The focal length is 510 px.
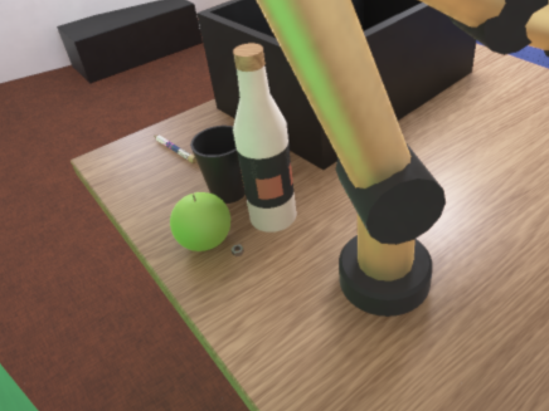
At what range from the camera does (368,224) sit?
0.440 meters

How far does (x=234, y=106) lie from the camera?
82.6 cm

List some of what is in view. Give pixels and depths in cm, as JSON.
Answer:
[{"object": "cup", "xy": [219, 166], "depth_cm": 63.9}, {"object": "bottle", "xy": [262, 145], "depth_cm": 55.4}]

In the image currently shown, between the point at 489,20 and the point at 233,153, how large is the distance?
32.6 centimetres

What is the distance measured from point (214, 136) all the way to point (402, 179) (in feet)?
1.079

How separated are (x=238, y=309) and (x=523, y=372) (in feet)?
0.939

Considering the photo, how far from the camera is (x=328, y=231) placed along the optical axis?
631 mm

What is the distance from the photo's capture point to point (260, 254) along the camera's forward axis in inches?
24.29

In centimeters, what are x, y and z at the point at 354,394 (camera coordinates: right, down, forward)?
(7.3, 17.2, 47.6)

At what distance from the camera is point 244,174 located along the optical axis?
595mm

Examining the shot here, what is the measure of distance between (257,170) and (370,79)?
0.766 ft

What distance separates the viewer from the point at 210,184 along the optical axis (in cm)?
67.0

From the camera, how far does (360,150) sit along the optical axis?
0.404 metres

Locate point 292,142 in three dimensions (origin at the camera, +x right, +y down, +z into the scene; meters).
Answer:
(0.027, -0.093, 0.747)

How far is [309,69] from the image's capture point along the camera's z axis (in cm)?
35.3
